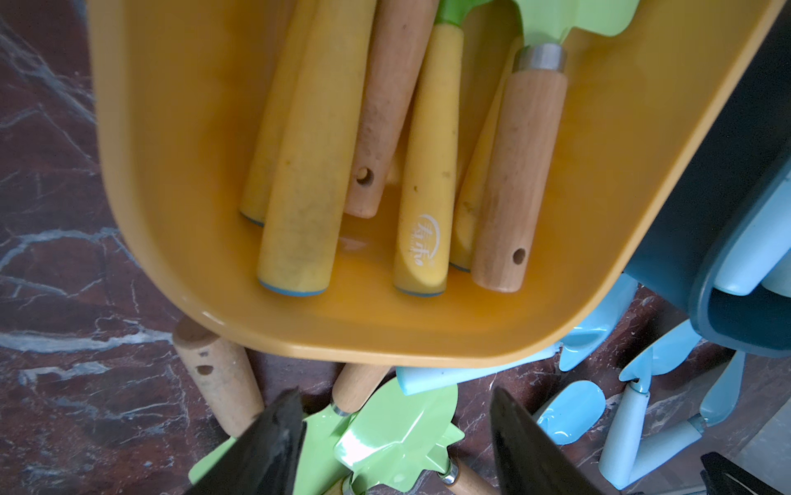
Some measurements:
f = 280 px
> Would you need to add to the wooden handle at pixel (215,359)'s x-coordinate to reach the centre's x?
yes
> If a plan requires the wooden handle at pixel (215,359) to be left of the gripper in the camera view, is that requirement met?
yes
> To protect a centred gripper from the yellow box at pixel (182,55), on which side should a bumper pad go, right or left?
left
